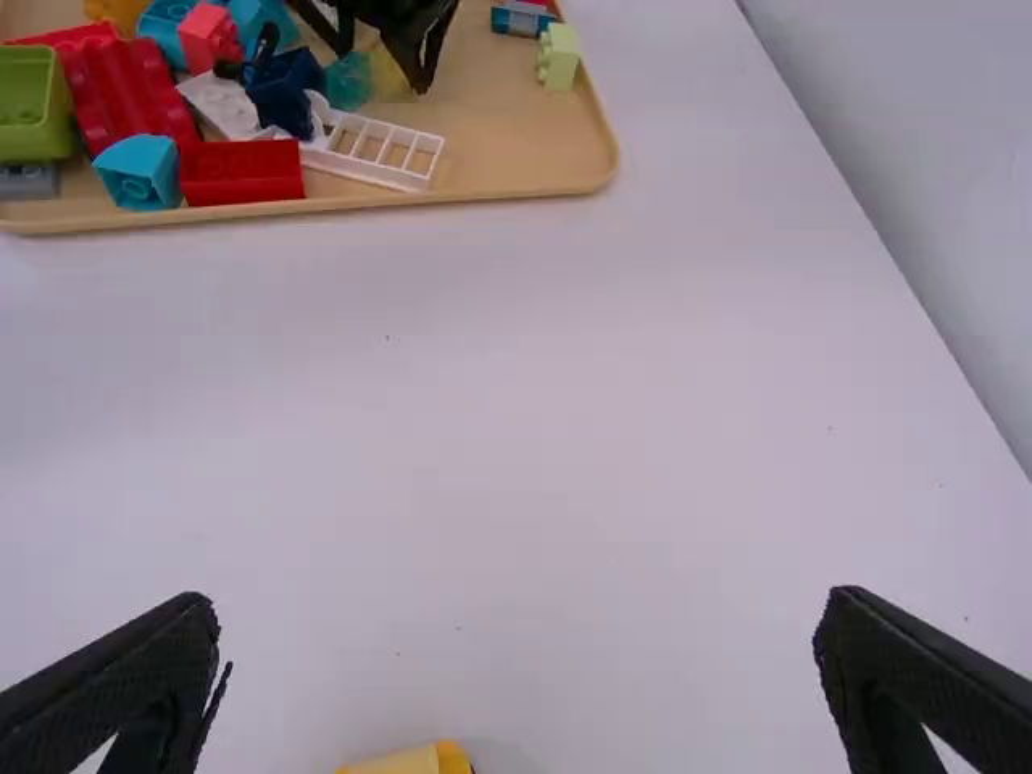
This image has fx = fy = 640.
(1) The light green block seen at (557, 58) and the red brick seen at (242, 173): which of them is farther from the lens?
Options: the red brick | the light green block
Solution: the light green block
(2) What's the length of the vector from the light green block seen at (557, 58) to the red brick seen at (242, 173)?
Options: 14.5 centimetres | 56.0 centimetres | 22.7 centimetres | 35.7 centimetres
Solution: 22.7 centimetres
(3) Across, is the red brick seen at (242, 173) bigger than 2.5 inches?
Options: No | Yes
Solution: No
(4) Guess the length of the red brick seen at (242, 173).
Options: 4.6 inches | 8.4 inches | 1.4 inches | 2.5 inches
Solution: 2.5 inches
